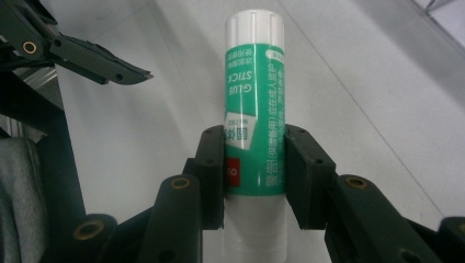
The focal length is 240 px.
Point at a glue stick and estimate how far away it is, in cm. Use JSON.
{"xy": [256, 230], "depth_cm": 7.3}
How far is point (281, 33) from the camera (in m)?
0.080
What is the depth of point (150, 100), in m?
0.183
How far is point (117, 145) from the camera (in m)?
0.179
